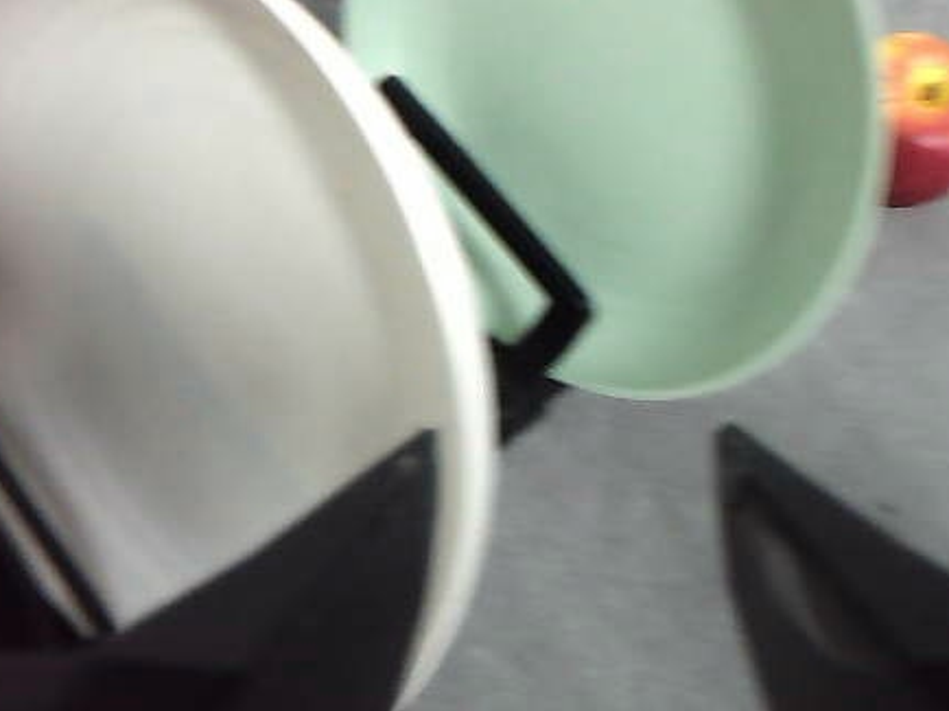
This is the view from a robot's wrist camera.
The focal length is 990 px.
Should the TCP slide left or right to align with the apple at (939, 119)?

right

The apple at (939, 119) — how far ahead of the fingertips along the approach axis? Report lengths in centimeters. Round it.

31 cm

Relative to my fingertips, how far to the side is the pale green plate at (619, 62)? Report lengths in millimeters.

right: 13 mm

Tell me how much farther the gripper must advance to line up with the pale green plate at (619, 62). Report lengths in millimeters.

205 mm

